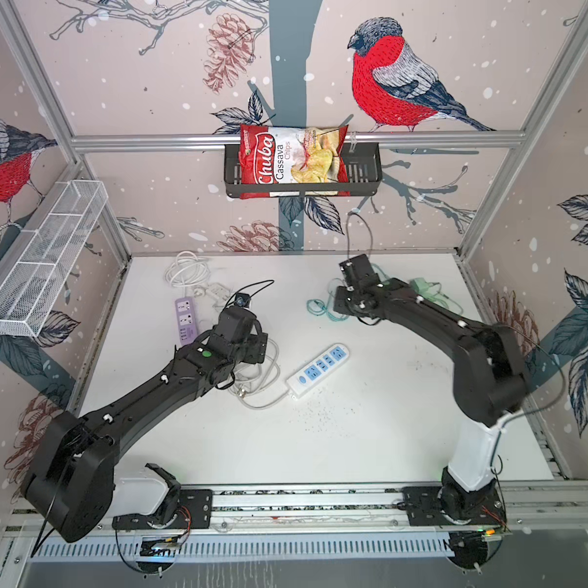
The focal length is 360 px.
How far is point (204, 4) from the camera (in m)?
0.776
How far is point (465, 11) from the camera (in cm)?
127.4
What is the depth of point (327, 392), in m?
0.914
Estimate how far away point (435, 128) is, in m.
0.971
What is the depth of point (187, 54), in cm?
83.5
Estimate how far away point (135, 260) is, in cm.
124.4
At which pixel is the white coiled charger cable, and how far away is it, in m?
(193, 270), 1.195 m
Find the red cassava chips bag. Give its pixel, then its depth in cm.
(268, 154), 90.9 cm
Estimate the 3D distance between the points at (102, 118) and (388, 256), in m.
0.978
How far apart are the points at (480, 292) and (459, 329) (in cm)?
75.9
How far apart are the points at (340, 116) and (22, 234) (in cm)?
81.8
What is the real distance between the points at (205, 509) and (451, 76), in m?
1.145
